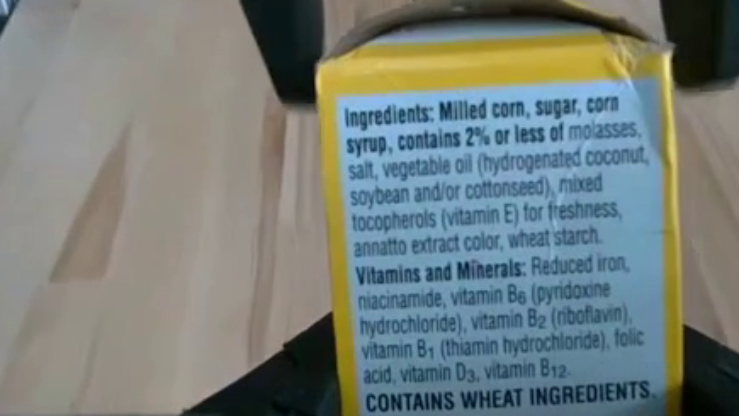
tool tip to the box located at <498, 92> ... 56 mm
